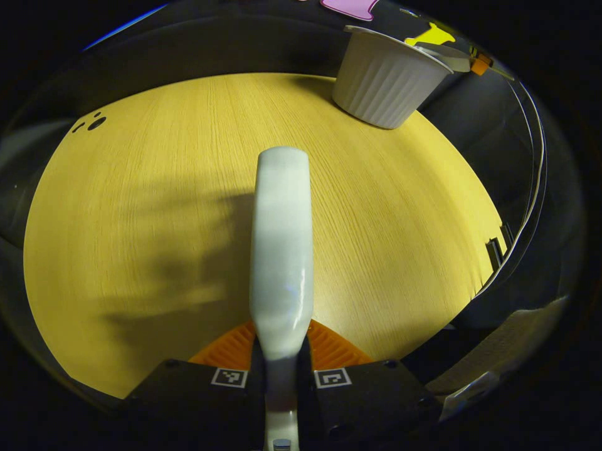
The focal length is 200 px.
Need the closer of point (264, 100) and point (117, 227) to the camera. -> point (117, 227)
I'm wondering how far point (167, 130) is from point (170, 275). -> around 25.4 centimetres
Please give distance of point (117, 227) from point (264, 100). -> around 34.5 centimetres
